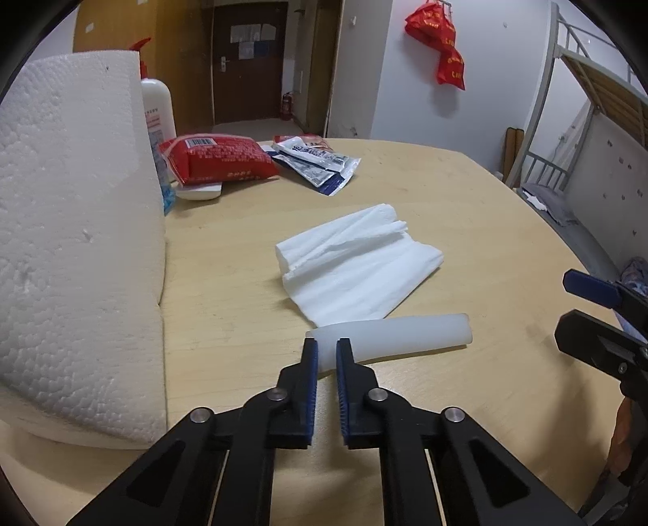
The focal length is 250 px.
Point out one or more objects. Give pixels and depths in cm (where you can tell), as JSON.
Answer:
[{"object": "wooden table", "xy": [225, 284], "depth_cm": 16.1}, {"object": "red soft pack", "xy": [219, 158], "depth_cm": 20.5}, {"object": "white foam board", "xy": [72, 243]}]

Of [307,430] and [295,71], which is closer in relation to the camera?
[307,430]

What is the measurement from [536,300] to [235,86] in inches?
157.58

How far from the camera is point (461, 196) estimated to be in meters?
0.295

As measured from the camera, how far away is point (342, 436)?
106 millimetres

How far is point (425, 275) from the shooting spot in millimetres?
176

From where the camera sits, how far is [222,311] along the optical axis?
0.482 feet

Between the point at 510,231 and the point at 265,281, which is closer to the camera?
the point at 265,281

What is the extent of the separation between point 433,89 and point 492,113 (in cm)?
65.4

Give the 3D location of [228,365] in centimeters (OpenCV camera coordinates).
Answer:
(-5.3, 4.6, 12.4)

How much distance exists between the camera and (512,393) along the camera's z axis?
12.1cm

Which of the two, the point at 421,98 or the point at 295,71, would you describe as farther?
the point at 295,71

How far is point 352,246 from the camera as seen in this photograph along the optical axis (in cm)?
16.8

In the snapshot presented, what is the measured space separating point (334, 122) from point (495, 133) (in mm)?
1389

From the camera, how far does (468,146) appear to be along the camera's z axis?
1522 millimetres

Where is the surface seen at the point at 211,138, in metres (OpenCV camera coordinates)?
(-0.117, -0.147, 0.206)

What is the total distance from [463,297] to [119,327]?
21.6 cm

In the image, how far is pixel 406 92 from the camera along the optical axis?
1.134 meters
